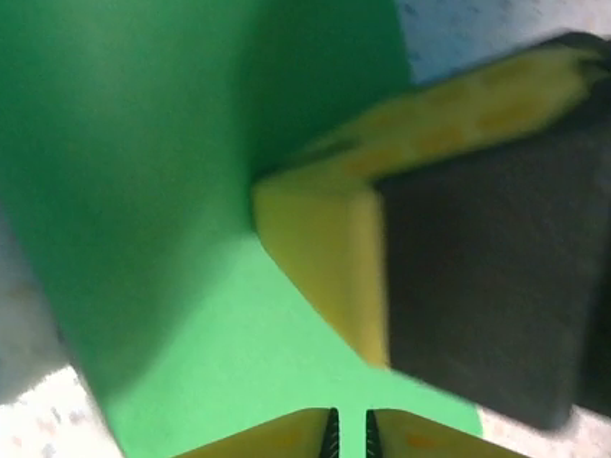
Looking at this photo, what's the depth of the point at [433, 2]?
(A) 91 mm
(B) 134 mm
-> (B) 134 mm
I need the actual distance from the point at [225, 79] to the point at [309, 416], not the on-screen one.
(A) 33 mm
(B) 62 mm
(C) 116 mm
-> (B) 62 mm
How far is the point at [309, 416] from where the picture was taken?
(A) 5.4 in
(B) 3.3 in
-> (B) 3.3 in
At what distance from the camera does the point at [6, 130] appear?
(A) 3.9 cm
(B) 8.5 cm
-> (B) 8.5 cm
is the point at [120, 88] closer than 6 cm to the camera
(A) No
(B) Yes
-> (A) No
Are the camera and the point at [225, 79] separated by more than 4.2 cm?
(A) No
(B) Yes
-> (B) Yes
